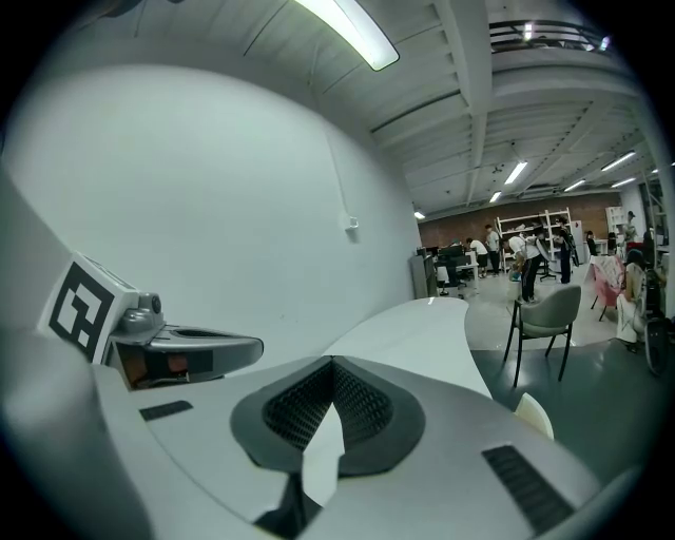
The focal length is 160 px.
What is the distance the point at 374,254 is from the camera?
1.13 meters

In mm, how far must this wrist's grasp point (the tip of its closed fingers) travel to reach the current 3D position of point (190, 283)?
466

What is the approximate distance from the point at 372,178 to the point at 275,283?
50.40 inches

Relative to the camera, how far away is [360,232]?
3.319 ft

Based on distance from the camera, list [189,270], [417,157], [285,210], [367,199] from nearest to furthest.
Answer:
1. [189,270]
2. [285,210]
3. [367,199]
4. [417,157]

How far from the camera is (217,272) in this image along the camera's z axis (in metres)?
0.42

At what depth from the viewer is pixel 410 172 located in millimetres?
2553

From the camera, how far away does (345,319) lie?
32.53 inches

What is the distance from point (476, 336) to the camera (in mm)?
1710

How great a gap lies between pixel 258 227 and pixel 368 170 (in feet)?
3.92

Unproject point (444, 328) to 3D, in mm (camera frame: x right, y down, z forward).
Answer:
(497, 225, 617)

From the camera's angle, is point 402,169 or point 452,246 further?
point 452,246

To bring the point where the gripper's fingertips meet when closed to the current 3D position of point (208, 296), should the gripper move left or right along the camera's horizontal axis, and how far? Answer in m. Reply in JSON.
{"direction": "left", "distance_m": 0.354}

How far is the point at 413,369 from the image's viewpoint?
1.436 feet

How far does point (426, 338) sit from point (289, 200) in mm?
816

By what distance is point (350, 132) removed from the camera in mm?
1113

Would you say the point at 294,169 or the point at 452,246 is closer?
the point at 294,169

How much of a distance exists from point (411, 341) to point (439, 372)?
0.709 ft

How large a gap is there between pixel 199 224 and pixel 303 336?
0.54m

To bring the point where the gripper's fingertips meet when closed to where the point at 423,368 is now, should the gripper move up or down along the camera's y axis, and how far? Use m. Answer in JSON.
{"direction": "down", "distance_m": 0.232}

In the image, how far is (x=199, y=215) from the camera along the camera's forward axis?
1.250 ft

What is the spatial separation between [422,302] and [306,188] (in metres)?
1.01

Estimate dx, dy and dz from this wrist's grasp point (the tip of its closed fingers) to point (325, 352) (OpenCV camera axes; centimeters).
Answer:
(-2.8, 27.2, 55.6)

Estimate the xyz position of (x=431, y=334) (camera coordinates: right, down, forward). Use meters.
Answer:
(0.419, 0.241, 0.600)

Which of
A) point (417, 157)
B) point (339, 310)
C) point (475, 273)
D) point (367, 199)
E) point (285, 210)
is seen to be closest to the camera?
point (285, 210)

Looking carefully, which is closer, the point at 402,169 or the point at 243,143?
the point at 243,143

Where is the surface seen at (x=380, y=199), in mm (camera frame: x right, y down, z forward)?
(419, -705, 1323)
